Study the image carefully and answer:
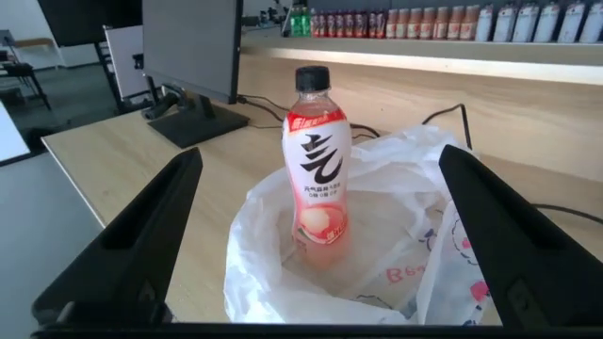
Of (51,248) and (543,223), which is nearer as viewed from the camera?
(543,223)

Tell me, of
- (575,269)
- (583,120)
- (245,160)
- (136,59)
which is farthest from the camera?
(136,59)

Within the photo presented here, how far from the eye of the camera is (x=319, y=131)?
0.260 m

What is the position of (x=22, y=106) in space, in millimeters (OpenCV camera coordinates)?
(-3306, -755, 3681)

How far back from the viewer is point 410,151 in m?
0.407

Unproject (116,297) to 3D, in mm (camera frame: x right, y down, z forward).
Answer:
(-38, 26, 64)

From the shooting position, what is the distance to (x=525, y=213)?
0.085 meters

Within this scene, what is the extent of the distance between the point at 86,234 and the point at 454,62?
204.3 cm

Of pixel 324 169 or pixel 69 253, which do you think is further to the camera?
pixel 69 253

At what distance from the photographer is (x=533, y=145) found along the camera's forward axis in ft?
1.499

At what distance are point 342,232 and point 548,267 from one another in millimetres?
253

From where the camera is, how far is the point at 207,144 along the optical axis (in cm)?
64.5

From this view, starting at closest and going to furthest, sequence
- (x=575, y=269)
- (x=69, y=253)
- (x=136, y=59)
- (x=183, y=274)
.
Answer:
(x=575, y=269) < (x=183, y=274) < (x=136, y=59) < (x=69, y=253)

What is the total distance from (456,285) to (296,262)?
156 mm

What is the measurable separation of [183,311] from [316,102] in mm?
241

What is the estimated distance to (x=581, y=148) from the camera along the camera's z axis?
420mm

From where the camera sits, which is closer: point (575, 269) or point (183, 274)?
point (575, 269)

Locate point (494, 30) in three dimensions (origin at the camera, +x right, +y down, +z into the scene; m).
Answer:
(1.009, -0.736, 1.637)

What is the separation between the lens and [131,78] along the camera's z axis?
3.719 ft

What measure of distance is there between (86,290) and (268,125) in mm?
649

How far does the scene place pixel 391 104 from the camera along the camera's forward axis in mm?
585

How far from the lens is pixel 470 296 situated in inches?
10.74

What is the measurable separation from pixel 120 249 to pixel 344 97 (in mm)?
615
